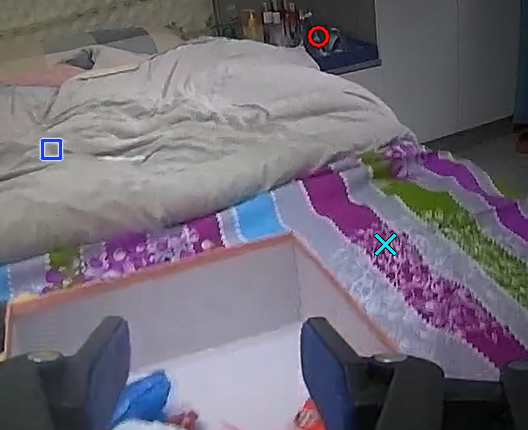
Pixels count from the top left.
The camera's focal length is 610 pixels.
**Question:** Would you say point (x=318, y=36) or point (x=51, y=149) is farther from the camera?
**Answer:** point (x=318, y=36)

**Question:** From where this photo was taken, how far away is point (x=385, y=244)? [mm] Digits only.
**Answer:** 785

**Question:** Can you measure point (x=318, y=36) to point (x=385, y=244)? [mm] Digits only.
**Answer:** 1418

